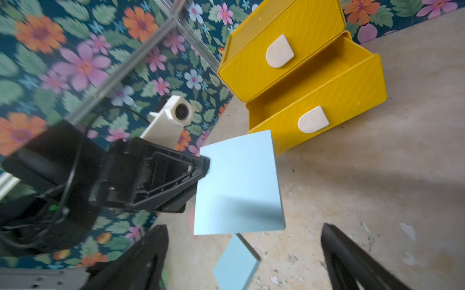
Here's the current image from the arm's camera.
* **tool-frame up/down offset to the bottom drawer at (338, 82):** up 0.06 m
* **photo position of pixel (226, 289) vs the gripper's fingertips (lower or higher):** lower
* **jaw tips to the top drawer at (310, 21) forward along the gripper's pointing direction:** 0.22 m
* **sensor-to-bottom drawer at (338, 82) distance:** 0.20 m
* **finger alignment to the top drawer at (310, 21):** right 0.10 m / up 0.13 m
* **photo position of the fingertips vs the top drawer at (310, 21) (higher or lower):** lower
